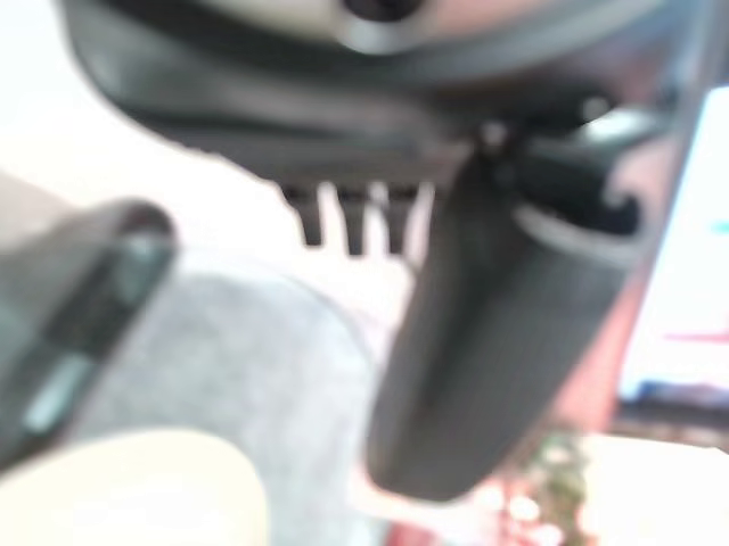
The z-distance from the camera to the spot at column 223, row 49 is 1.5 inches.
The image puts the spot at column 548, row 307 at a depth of 2.2 inches.
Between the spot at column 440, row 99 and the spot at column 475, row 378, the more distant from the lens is the spot at column 475, row 378.
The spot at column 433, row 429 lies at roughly 3.0 inches from the camera.
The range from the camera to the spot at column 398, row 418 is 3.2 inches.
